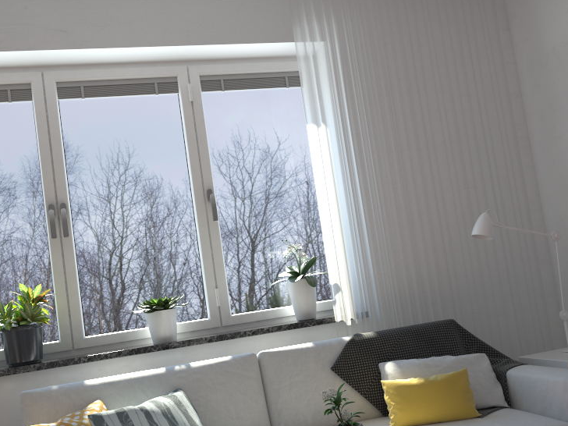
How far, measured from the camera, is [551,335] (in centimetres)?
389

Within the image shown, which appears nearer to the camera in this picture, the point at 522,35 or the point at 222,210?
the point at 222,210

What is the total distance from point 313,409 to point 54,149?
186cm

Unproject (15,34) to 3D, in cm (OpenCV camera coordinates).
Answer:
(-131, -87, 343)

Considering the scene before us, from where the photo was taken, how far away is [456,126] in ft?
12.8

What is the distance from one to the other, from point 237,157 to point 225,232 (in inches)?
17.0

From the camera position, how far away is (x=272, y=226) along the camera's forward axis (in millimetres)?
3899

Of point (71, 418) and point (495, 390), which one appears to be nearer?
point (71, 418)

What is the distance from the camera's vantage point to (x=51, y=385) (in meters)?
3.23

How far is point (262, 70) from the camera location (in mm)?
3982

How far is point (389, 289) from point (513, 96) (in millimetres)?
1460

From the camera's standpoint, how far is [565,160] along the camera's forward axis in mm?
3852

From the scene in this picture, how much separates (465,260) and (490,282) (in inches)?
7.4

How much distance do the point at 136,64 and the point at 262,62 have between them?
71cm

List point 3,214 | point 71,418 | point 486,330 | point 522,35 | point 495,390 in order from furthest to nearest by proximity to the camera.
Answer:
point 522,35, point 486,330, point 3,214, point 495,390, point 71,418

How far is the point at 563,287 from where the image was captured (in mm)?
3969

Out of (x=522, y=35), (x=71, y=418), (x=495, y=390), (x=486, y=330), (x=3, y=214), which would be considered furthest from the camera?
(x=522, y=35)

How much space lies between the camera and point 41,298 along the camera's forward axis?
3.33 m

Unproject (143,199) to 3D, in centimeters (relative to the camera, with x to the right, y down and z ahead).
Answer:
(-75, -7, 373)

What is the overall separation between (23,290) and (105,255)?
463 mm

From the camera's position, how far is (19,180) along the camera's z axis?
3579mm

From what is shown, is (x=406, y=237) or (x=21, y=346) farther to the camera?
(x=406, y=237)

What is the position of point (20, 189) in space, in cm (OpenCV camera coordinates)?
(-135, -12, 357)
